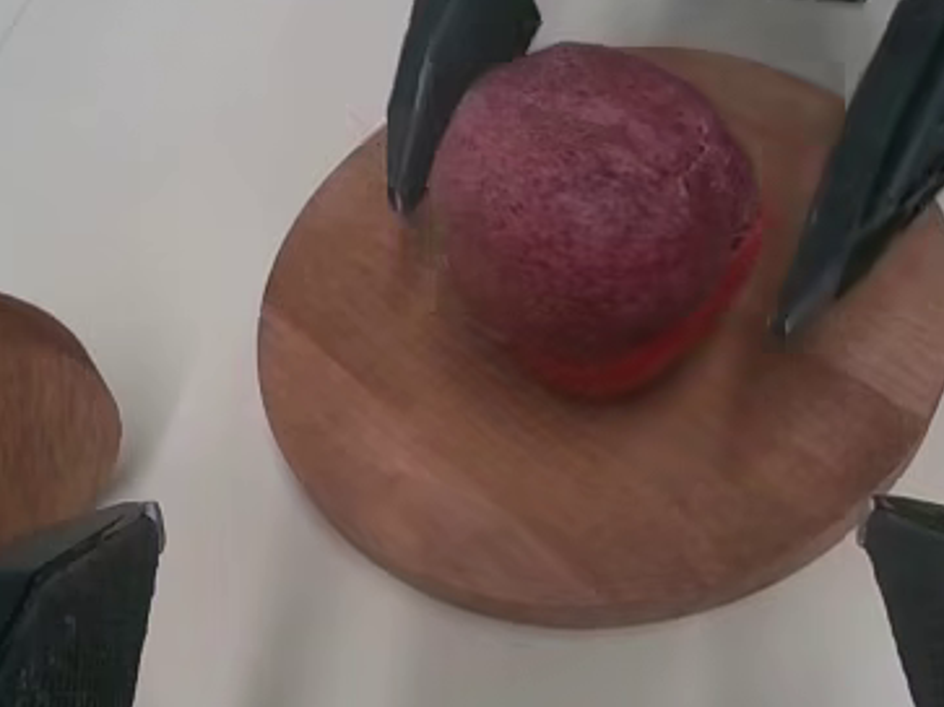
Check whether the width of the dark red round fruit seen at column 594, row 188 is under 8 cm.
Yes.
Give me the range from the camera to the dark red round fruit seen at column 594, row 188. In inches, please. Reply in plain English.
The distance from the camera to the dark red round fruit seen at column 594, row 188 is 6.3 in.
